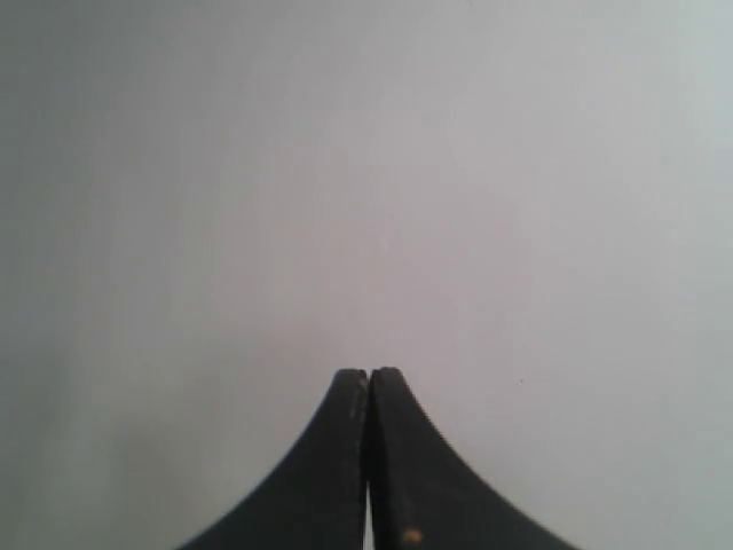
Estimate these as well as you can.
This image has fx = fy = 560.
Between the point at x=347, y=433 and the point at x=53, y=324, the object deeper in the scene is the point at x=53, y=324.
The distance separating the point at x=347, y=433 and the point at x=267, y=130 is roughly 66.6 centimeters.
The distance from the camera to the point at x=269, y=71 is 72.0 centimeters.
In this image, the depth of the point at x=268, y=510 is roughly 6.8 centimeters.
The picture puts the point at x=207, y=393 at a depth of 70.6 centimeters.
